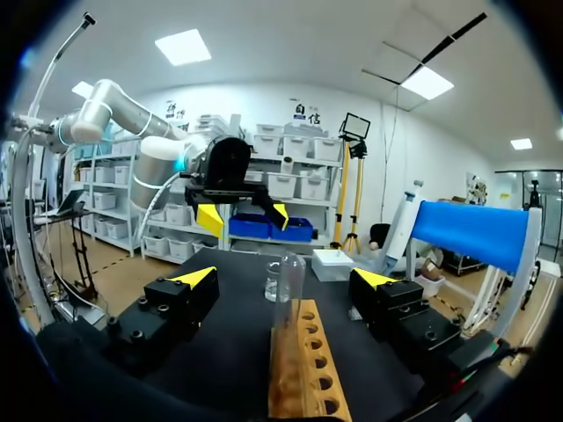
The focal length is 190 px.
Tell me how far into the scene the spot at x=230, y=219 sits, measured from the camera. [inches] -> about 71.9in
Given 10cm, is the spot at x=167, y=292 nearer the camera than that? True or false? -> true
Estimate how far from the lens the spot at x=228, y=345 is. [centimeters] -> about 23.5cm
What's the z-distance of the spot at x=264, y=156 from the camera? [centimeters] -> about 181.8cm
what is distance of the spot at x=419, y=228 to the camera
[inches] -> about 10.0in
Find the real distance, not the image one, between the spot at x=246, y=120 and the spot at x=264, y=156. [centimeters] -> about 87.5cm
